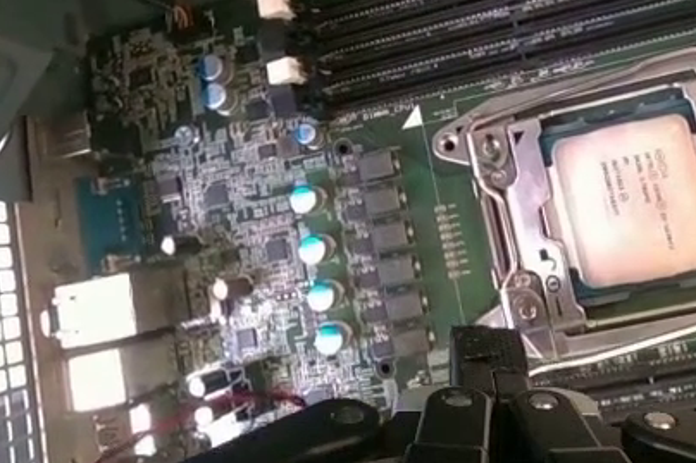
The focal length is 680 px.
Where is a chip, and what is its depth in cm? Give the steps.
Pixel: (641, 198)
Opposite edges: (629, 123), (655, 279)
Size in the image = √((655 − 629)² + (279 − 123)²) = 158 px
True size ≈ 4.2 cm
Depth = focal length × true size / size in the image = 680 × 4.2 / 158 = 18.1 cm
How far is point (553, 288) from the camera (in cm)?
18.6
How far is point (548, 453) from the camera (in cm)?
9.8
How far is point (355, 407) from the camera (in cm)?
11.1
